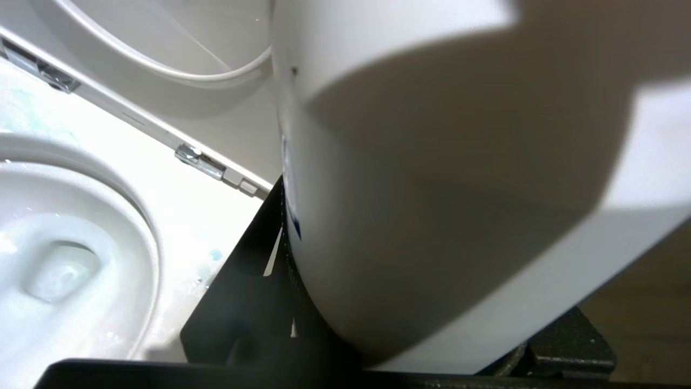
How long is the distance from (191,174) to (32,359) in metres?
0.284

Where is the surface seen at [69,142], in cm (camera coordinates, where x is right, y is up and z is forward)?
(-28.0, 5.3, 35.1)

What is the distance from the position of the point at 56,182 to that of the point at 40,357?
0.674ft

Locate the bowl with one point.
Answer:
(146, 237)

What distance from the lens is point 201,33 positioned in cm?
28.8

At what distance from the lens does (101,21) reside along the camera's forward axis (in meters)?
0.290

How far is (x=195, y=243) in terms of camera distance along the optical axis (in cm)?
37.4

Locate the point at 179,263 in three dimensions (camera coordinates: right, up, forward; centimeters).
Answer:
(-17.2, -7.3, 36.2)

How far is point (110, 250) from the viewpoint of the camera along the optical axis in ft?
1.523

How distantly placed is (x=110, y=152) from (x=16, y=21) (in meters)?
0.131

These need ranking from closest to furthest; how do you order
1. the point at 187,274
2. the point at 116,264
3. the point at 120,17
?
the point at 120,17 < the point at 187,274 < the point at 116,264

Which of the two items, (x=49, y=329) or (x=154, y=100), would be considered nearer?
(x=154, y=100)

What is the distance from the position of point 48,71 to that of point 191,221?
0.685 feet

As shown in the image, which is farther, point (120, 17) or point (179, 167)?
point (179, 167)

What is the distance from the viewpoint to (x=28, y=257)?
44.4 centimetres

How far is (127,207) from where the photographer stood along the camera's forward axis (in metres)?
0.413

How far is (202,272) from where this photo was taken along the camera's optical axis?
369 millimetres

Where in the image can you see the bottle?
(459, 189)

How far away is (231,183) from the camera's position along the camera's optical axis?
408 millimetres
